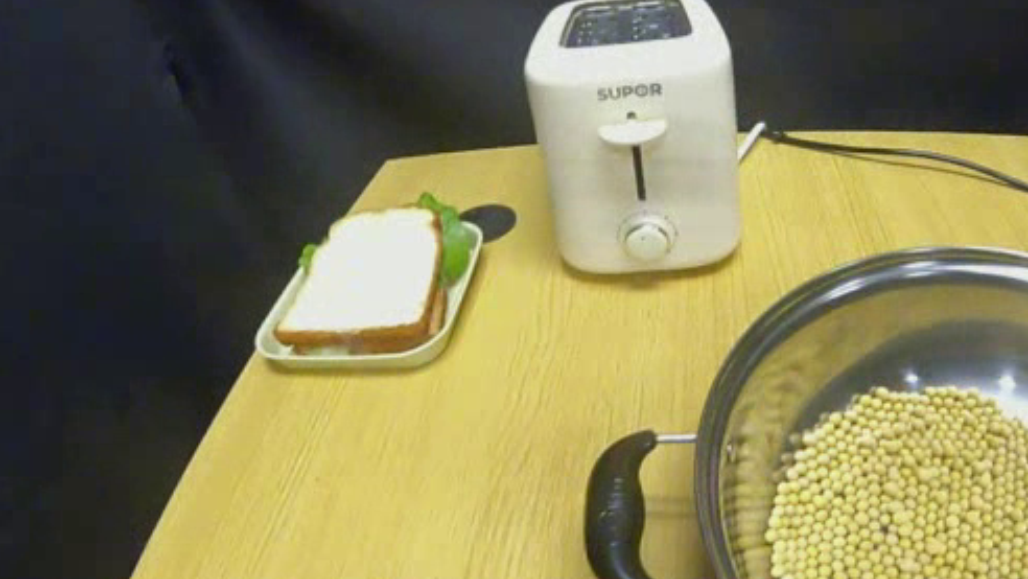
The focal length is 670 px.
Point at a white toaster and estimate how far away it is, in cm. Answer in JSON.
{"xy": [629, 78], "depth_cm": 32.4}
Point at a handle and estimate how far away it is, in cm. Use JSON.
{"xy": [611, 479], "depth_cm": 23.1}
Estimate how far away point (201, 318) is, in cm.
66.1
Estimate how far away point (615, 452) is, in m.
0.242
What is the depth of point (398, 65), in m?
0.570
